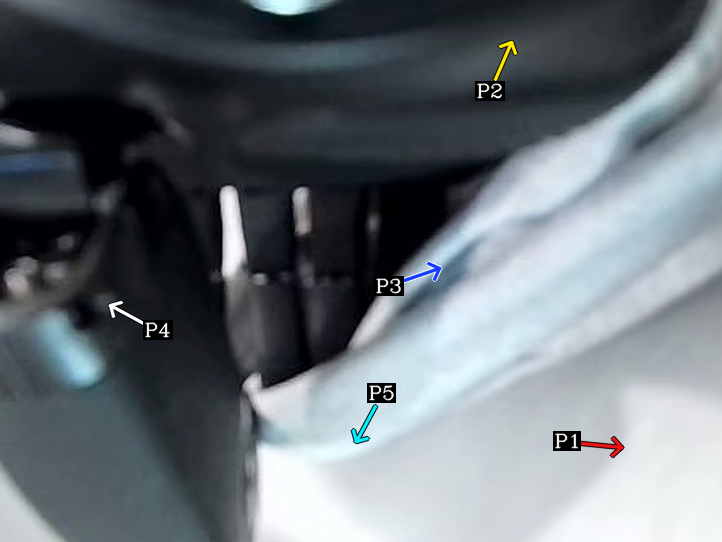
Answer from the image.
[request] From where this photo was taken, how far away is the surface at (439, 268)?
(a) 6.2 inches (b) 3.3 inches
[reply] b
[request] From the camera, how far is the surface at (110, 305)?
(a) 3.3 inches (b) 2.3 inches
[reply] b
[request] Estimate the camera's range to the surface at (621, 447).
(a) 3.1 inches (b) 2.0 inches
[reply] a
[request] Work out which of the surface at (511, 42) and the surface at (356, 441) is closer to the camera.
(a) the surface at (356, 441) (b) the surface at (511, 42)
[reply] b
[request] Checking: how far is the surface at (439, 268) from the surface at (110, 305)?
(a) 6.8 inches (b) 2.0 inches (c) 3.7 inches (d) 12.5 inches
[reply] b
